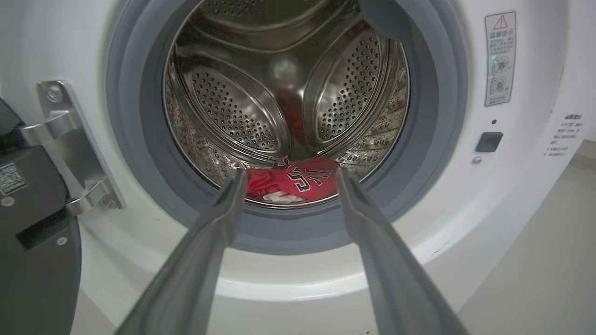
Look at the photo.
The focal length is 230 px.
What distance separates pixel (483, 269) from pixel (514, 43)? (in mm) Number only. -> 310
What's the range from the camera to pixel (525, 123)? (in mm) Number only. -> 215
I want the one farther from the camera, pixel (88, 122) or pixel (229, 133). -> pixel (229, 133)
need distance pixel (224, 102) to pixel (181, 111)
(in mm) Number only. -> 110
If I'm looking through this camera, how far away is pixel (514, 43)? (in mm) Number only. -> 183
